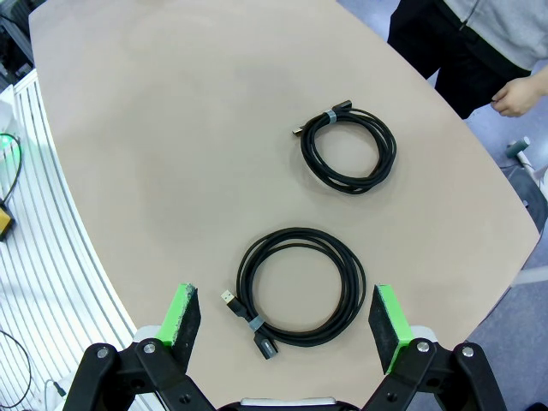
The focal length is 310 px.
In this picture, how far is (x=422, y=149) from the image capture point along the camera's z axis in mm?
436

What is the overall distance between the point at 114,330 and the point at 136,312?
0.194 meters

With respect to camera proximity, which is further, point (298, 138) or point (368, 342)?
point (298, 138)

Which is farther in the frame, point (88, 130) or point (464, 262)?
point (88, 130)

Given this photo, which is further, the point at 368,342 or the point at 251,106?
the point at 251,106

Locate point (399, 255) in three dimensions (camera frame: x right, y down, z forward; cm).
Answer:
(16.6, 5.8, 39.3)

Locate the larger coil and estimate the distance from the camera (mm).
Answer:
[300, 287], 379 mm

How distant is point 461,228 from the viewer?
0.405 m

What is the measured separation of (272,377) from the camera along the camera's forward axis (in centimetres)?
34.7

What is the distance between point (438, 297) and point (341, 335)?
5.85 inches

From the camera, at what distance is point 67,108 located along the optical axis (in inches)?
17.54

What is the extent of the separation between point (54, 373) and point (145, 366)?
2.023 ft

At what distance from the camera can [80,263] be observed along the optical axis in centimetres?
52.1

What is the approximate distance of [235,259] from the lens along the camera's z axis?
0.386 meters

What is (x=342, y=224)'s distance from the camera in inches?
15.82

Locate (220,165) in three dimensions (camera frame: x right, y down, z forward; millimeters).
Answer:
(-77, -65, 420)

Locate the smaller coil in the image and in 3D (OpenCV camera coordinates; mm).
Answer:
[350,148], at (107, -92, 432)

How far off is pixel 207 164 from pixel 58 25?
58.6cm

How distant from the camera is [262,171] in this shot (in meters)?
0.419
